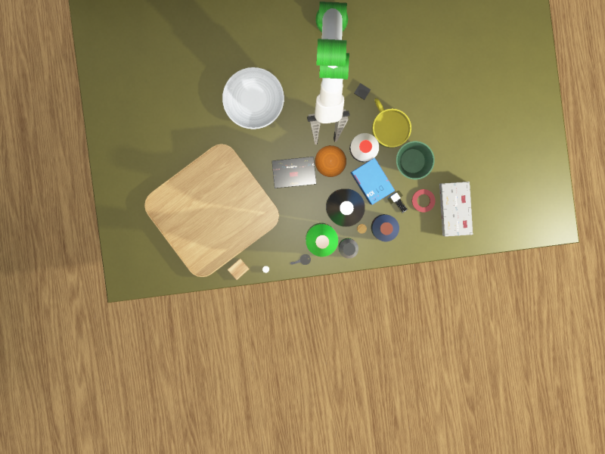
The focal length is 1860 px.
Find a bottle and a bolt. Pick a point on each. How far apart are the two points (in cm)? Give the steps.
Bottle: at (364, 147), depth ≈ 430.3 cm
Bolt: at (398, 200), depth ≈ 449.7 cm
Offset across the image ≈ 14.9 cm
Depth offset = 449.7 - 430.3 = 19.4 cm
Total distance = sqrt(offset across the image^2 + depth offset^2) = sqrt(14.9^2 + 19.4^2) = 24.5 cm
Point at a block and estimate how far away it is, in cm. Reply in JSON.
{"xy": [238, 268], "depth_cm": 449.8}
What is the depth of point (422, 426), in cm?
534.5
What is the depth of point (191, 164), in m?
4.51
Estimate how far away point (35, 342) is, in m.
5.34
